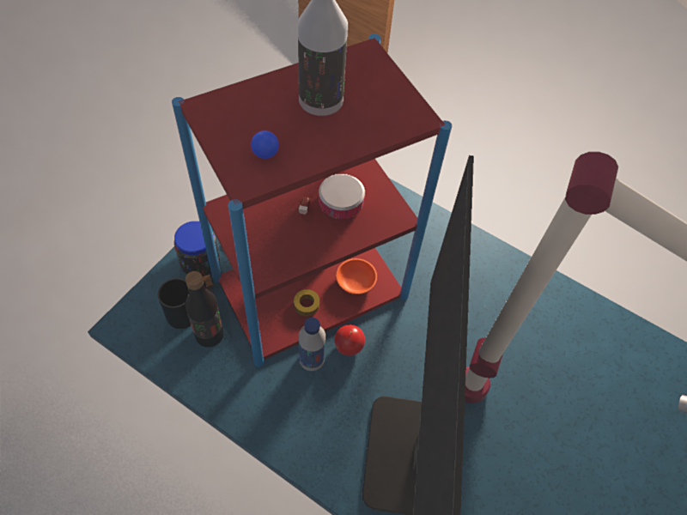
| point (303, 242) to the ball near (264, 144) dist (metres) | 0.30 |
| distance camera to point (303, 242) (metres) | 1.22 |
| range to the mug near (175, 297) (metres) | 1.43 |
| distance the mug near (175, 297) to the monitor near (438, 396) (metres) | 0.68 |
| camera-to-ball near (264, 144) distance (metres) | 0.95 |
